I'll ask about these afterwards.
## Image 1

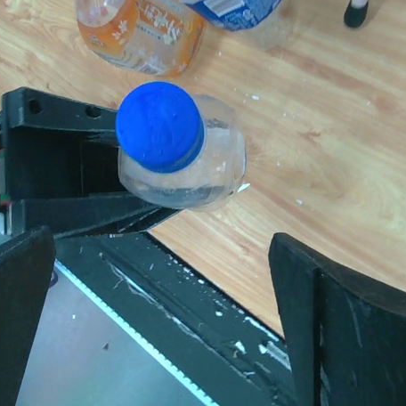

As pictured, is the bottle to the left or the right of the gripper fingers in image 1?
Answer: left
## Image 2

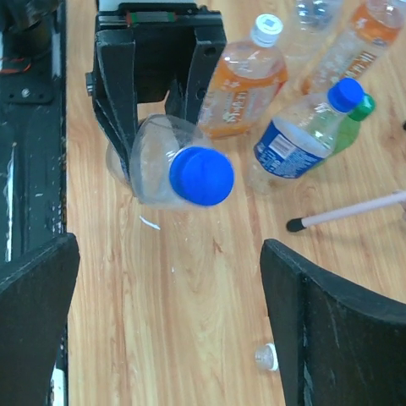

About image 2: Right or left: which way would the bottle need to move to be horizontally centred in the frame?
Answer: left
